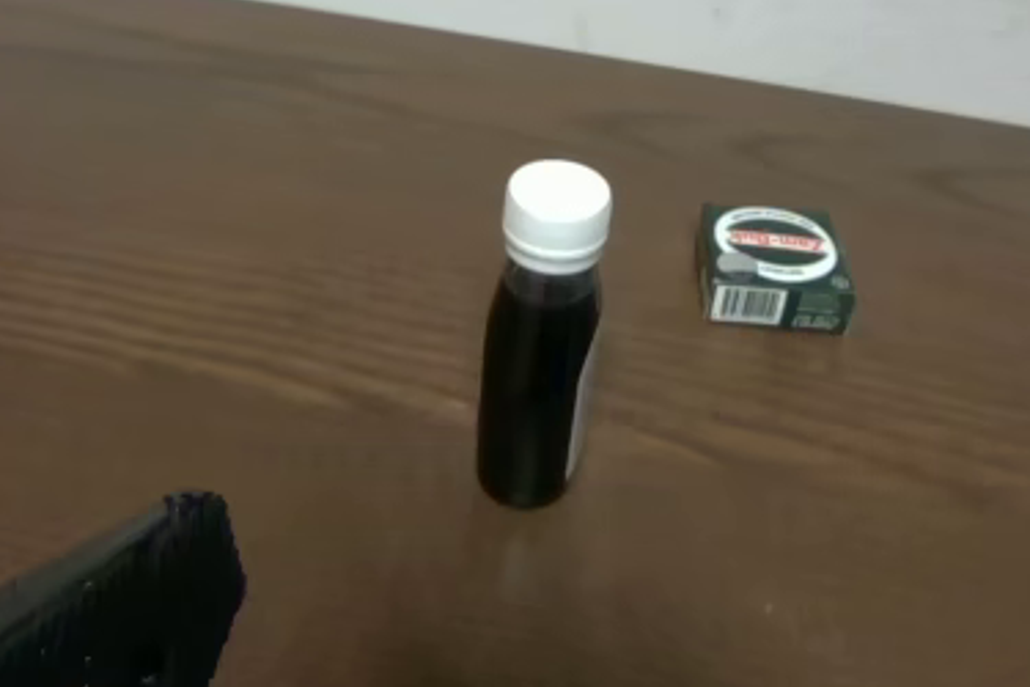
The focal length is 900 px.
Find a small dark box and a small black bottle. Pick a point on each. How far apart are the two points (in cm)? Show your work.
Small dark box: pixel (775, 276), depth ≈ 38.0 cm
Small black bottle: pixel (542, 328), depth ≈ 25.8 cm
Gap across the image ≈ 8.6 cm
Depth gap = 38.0 - 25.8 = 12.2 cm
Distance = √(gap across the image² + depth gap²) = √(8.6² + 12.2²) = 14.9 cm
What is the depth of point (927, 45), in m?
0.590
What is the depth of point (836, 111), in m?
0.590
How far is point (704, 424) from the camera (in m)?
0.337
